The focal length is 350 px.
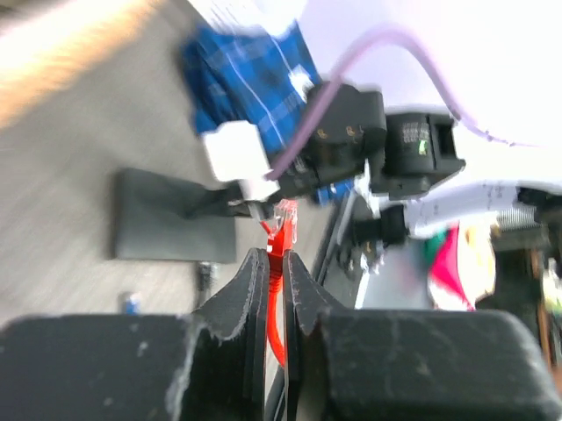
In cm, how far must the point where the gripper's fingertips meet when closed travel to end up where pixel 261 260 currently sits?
2.4

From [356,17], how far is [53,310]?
28.79 inches

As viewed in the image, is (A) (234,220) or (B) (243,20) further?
(B) (243,20)

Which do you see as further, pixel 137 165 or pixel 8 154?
pixel 137 165

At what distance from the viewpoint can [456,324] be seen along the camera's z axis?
3.4 cm

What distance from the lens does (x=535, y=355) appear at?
1.27 inches

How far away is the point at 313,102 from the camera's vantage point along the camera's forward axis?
28.2 cm

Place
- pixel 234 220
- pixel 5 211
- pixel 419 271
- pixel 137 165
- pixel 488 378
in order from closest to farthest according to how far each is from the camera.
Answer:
pixel 488 378, pixel 5 211, pixel 137 165, pixel 234 220, pixel 419 271

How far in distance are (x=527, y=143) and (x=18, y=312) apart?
519 mm

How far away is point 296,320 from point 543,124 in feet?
2.925

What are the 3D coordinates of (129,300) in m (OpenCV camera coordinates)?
(-0.167, 0.096, 0.376)

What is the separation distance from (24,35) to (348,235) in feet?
1.971

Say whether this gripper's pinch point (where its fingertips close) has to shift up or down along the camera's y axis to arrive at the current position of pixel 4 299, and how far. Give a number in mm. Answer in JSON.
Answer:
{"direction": "down", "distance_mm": 58}

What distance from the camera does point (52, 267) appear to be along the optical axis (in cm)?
32.8

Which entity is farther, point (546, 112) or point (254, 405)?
point (546, 112)

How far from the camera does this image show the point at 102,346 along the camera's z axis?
32 mm

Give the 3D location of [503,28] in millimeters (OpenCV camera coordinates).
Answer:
(415, -345, 638)

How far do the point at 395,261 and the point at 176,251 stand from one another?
64.8cm

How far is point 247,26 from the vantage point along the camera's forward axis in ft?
1.801

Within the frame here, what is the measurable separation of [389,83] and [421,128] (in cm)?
52.5

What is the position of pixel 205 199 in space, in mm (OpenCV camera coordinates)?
(-85, -15, 388)

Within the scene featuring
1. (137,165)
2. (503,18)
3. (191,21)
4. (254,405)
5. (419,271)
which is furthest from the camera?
(419,271)

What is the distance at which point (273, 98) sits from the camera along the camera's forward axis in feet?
1.938

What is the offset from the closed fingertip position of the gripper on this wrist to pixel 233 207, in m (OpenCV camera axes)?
(-0.045, -0.023, 0.194)

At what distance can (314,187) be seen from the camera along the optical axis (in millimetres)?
354

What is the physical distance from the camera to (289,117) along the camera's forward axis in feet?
2.036

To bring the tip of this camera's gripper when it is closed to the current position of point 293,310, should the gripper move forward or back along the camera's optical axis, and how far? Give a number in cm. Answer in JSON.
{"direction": "back", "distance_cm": 6.8}
